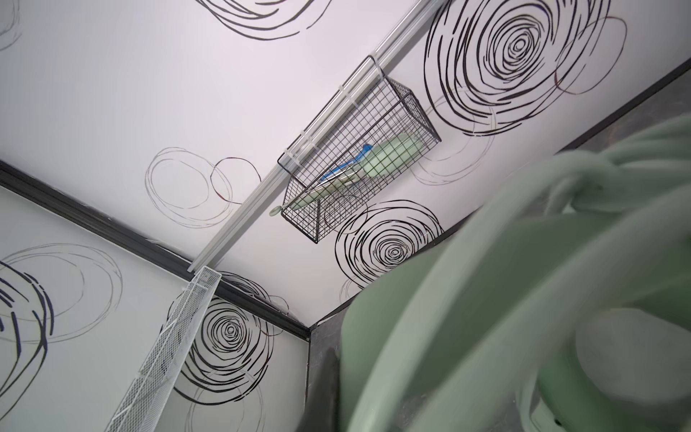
* **extra camera distance the point at x=141, y=163 compared to the point at x=198, y=21:** 12.8 centimeters
* **depth to the point at x=342, y=264:** 74.4 centimeters
* **distance between the point at x=121, y=23 and the point at x=129, y=309:** 52.7 centimeters
* **range to the point at x=365, y=227:** 67.7 centimeters
* **more distant: the point at x=504, y=14 or the point at x=129, y=309:** the point at x=129, y=309
* **estimated depth of the point at x=121, y=23:** 40.0 centimeters
